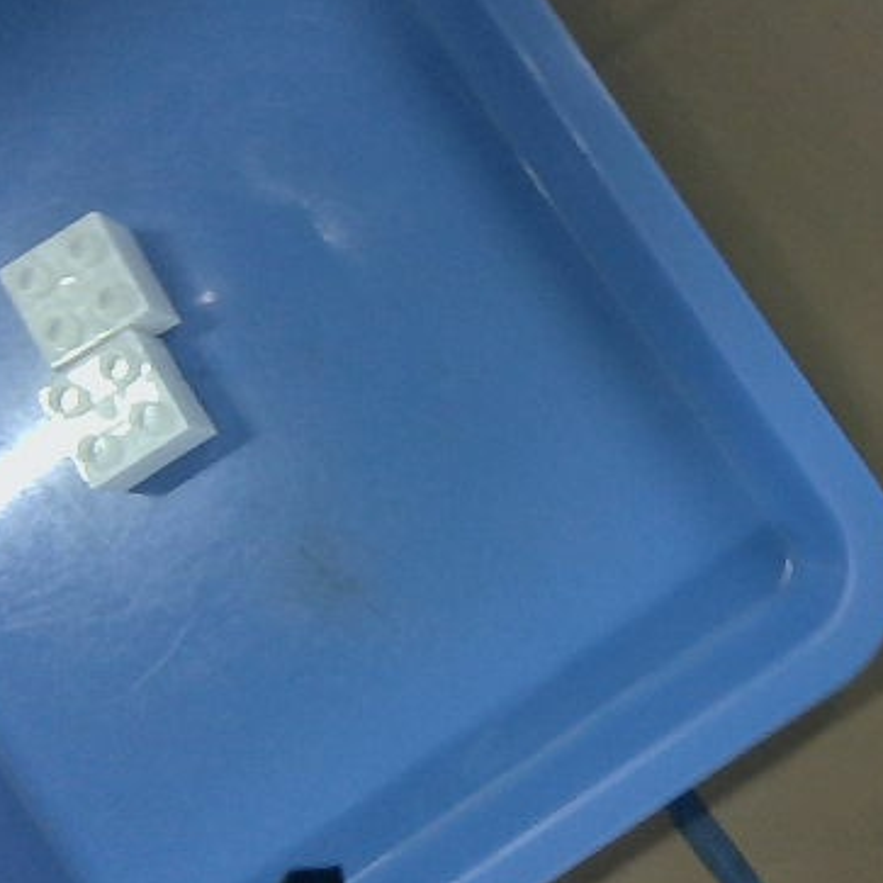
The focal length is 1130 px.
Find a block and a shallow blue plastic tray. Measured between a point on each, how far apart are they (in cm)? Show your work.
Block: pixel (86, 285), depth ≈ 30.3 cm
Shallow blue plastic tray: pixel (524, 541), depth ≈ 31.4 cm
Gap across the image ≈ 13.5 cm
Depth gap = 31.4 - 30.3 = 1.1 cm
Distance = sqrt(gap across the image^2 + depth gap^2) = sqrt(13.5^2 + 1.1^2) = 13.5 cm
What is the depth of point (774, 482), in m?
0.300
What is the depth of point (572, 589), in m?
0.313
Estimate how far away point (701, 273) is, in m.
0.284
